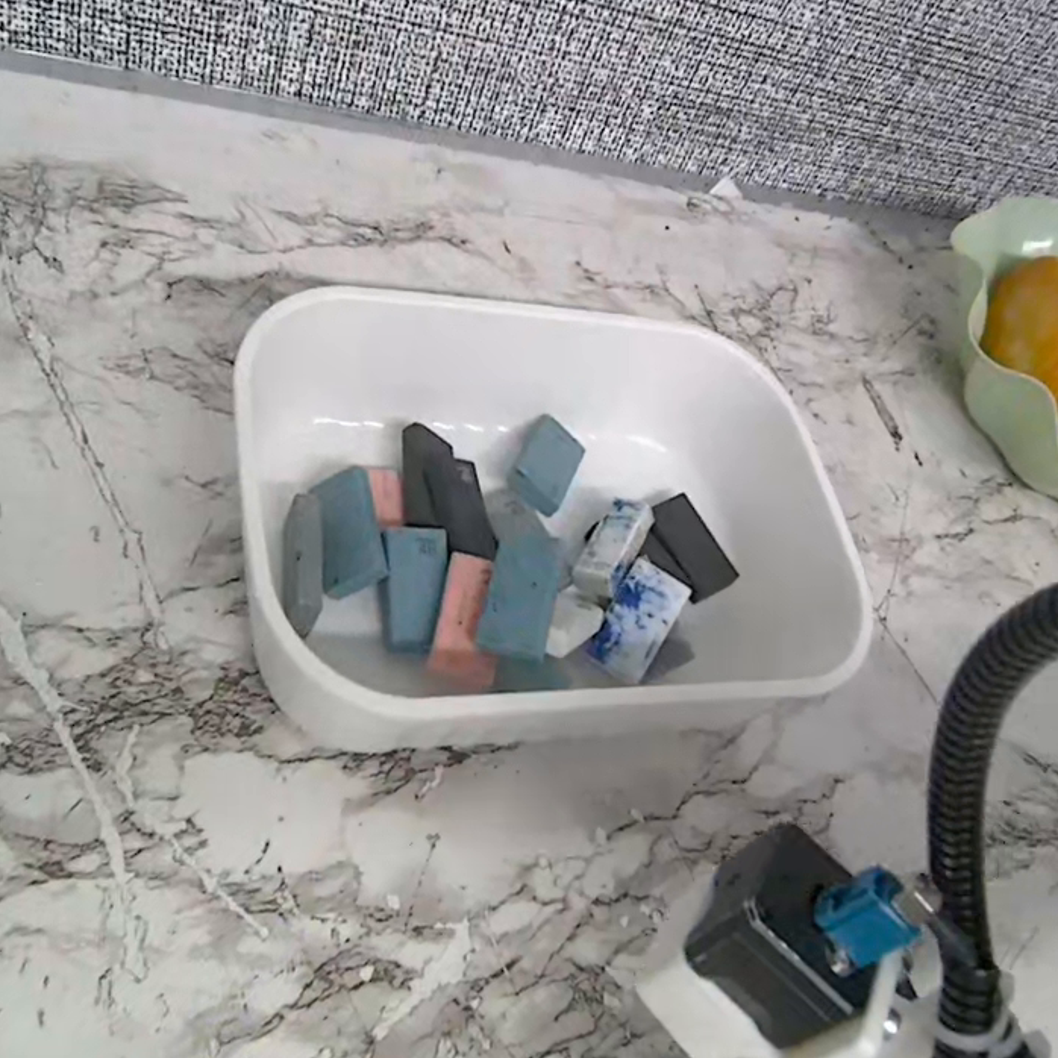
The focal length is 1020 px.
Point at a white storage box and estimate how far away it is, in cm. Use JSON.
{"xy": [358, 359], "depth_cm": 40.3}
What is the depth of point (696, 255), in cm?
56.6
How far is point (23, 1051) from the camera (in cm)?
28.6
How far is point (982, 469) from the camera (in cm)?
55.7
